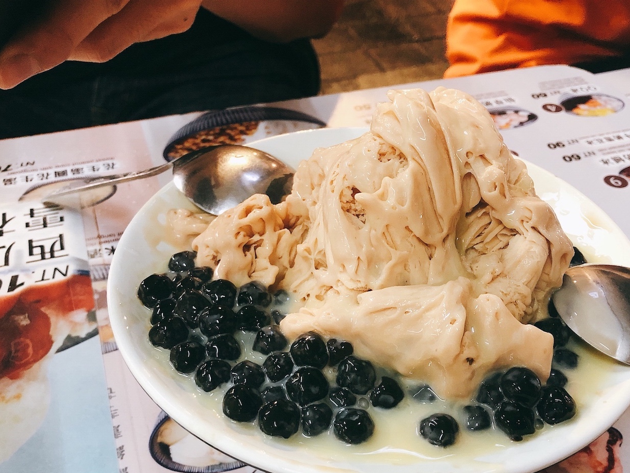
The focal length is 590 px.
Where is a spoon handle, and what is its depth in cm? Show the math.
Position in the image: (114, 179)
Edges: (45, 195), (171, 166)
Apparent size = sqrt((171 - 45)^2 + (195 - 166)^2) = 129 px
True size ≈ 6.5 cm
Distance from the camera = focal length * true size / apparent size = 590 * 6.5 / 129 = 29.7 cm
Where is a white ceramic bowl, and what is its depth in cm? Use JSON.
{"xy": [319, 458], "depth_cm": 18.1}
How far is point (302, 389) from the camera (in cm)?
19.5
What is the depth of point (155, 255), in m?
0.24
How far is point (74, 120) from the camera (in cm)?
38.1
